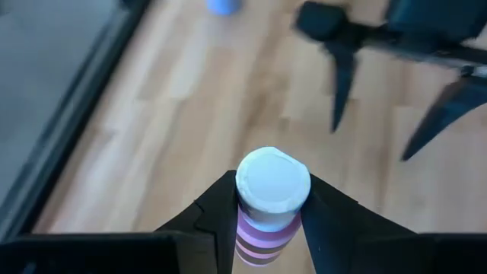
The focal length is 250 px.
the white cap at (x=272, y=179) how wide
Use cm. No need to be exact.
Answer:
3
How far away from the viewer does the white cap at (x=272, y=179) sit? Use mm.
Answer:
89
